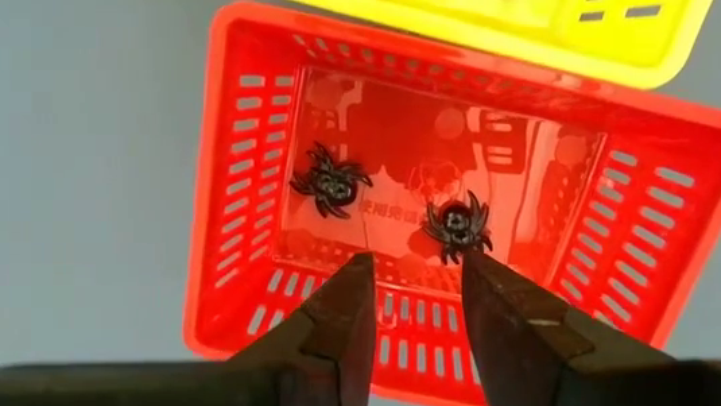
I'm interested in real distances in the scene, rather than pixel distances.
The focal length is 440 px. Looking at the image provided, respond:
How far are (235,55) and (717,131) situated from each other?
0.14m

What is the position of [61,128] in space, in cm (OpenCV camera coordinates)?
(-13.2, -3.3, 19.5)

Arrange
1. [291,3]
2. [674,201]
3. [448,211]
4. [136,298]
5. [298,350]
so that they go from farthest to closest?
[136,298]
[448,211]
[291,3]
[674,201]
[298,350]

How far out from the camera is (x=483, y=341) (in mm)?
88

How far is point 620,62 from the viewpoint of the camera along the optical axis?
0.377 feet

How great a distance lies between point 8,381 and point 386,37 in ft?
0.34

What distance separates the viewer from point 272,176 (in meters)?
0.17

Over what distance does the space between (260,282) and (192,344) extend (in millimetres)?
41

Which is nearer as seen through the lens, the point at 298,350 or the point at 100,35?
the point at 298,350

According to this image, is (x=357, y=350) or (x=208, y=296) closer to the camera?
(x=357, y=350)

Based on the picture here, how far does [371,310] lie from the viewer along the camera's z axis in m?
0.09

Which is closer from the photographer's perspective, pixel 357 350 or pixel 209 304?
pixel 357 350

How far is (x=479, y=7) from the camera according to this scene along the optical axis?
0.16m

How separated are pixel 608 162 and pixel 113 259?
224 millimetres

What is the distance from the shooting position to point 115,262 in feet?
0.69

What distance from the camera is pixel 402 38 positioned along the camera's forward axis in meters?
0.11

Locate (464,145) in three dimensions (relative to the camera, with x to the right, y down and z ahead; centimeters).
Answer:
(4.3, -2.4, 17.7)

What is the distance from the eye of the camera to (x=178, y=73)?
0.602 ft

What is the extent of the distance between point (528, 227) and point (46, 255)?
0.23 m

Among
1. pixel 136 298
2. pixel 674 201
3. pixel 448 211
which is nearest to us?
pixel 674 201

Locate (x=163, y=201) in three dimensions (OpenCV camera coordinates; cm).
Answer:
(-8.9, -0.1, 20.0)

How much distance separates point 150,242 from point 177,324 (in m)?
0.04

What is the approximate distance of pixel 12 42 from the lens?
7.36 inches
